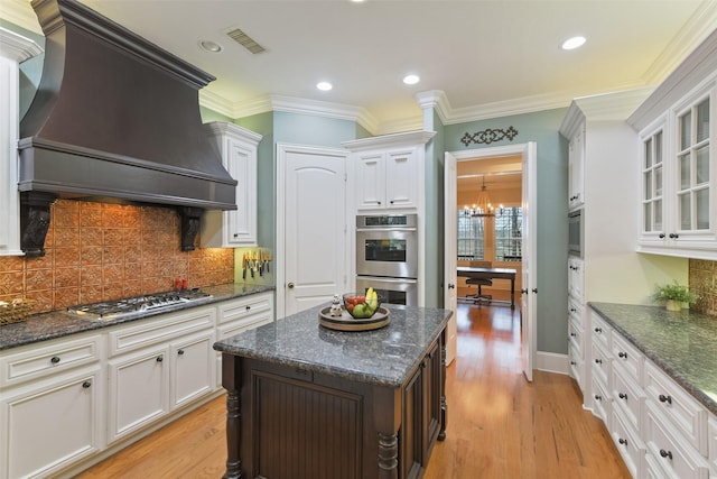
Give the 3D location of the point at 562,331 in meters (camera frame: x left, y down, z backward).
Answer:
(-2.22, 1.00, -3.59)

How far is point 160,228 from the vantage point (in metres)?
3.09

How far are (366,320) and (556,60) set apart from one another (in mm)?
2804

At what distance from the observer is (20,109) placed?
2.17 meters

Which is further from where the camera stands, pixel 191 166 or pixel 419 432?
pixel 191 166

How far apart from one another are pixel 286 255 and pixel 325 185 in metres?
0.90

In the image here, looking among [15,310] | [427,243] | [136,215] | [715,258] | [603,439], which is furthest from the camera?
[427,243]

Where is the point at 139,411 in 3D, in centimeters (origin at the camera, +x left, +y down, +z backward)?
(153, 120, -231)

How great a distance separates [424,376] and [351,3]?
2.42 m

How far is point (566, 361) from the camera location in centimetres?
355

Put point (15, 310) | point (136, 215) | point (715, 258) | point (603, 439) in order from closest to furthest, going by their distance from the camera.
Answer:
1. point (715, 258)
2. point (15, 310)
3. point (603, 439)
4. point (136, 215)

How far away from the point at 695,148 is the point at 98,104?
3.66 m

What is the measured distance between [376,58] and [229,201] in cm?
185

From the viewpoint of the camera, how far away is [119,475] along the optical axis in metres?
2.05

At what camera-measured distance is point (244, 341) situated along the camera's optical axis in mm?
1717

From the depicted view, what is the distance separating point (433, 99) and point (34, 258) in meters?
3.64

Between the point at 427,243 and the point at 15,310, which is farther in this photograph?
the point at 427,243

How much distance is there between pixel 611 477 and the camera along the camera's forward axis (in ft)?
6.59

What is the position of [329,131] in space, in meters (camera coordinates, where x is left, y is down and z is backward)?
(0.33, -1.26, -3.86)

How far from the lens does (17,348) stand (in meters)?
1.74

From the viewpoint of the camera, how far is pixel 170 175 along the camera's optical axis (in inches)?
99.8

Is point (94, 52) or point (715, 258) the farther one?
point (94, 52)

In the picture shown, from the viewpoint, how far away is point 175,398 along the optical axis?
2.56 m
